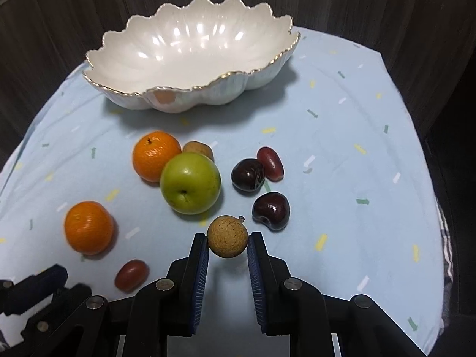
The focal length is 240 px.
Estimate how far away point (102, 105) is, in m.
0.28
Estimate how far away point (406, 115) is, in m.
0.23
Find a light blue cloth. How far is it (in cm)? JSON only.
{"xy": [357, 183], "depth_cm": 19.4}
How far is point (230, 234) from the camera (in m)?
0.11
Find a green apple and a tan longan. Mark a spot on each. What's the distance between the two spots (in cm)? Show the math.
Green apple: pixel (190, 188), depth ≈ 16.5 cm
Tan longan: pixel (226, 236), depth ≈ 11.3 cm
Difference across the image ≈ 3.4 cm
Depth difference = 16.5 - 11.3 = 5.2 cm
Total distance = √(difference across the image² + depth difference²) = √(3.4² + 5.2²) = 6.2 cm
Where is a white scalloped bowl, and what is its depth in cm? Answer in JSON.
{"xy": [193, 42], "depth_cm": 34.3}
